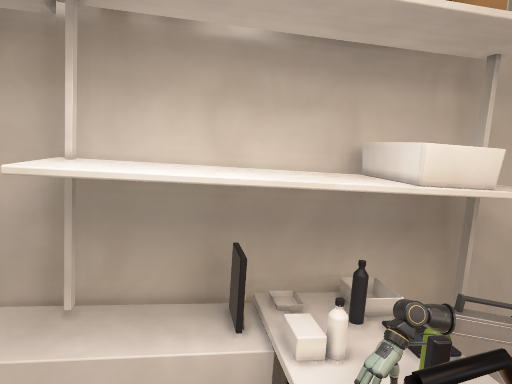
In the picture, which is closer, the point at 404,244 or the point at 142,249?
the point at 142,249

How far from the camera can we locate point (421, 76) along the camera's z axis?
75.02 inches

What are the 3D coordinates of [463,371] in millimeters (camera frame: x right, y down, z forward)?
(376, 325, 669)

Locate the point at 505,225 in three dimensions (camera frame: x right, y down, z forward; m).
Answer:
(1.440, 0.193, 2.132)

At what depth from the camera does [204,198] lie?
5.830 feet

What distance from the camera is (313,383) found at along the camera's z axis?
1145 millimetres

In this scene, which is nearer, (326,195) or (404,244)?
(326,195)

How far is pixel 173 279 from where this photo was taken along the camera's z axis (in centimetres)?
180.2

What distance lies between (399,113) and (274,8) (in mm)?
899

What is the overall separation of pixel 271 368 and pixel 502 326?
0.800m

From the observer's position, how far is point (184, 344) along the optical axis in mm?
1404

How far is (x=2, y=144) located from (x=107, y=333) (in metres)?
0.918

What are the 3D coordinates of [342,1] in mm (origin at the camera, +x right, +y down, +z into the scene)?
(299, -657, 1275)

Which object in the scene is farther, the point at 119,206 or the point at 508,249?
the point at 508,249

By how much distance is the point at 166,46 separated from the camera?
165.1 centimetres

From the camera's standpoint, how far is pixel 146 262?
1766 millimetres

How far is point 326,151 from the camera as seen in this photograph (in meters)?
1.863

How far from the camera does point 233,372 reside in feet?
4.546

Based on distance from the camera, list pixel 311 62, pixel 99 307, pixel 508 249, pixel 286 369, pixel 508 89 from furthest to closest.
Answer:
1. pixel 508 249
2. pixel 508 89
3. pixel 311 62
4. pixel 99 307
5. pixel 286 369

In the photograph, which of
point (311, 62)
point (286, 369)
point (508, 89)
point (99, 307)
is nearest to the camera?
point (286, 369)

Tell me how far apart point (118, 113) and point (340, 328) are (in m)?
1.278

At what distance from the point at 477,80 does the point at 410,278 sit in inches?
44.36

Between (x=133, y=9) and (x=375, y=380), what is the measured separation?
1563 millimetres
